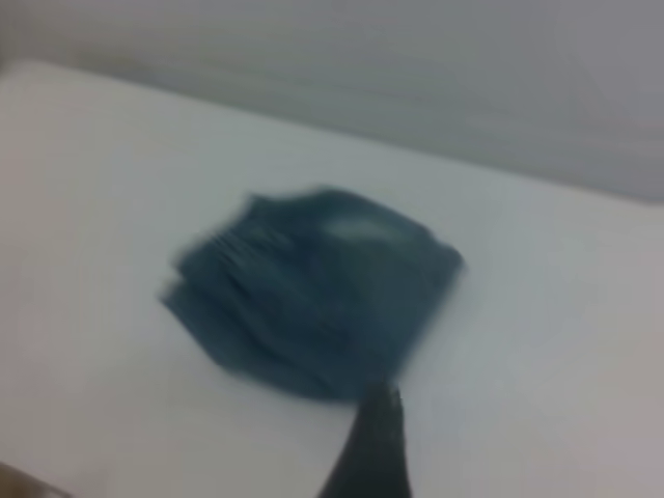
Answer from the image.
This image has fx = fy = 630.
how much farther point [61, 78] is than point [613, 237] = 31 centimeters
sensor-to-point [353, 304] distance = 64 centimeters
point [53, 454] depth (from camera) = 55 centimeters
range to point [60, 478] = 54 centimeters
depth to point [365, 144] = 87 centimeters
